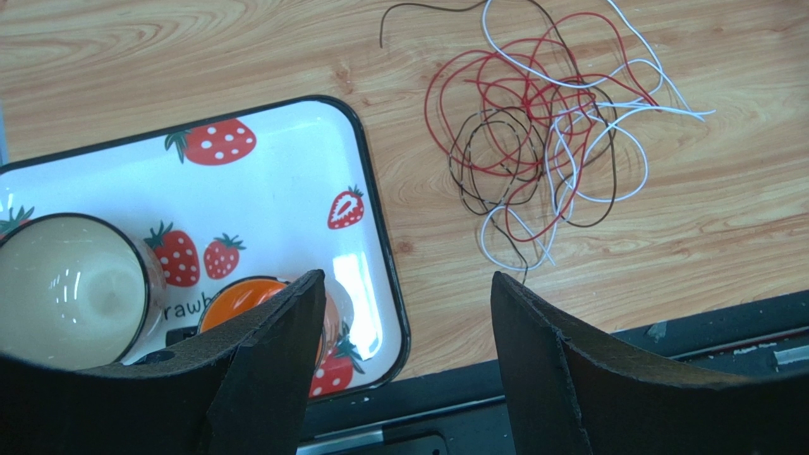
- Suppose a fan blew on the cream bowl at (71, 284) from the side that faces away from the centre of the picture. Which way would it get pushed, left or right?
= right
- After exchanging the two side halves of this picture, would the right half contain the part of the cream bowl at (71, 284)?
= yes
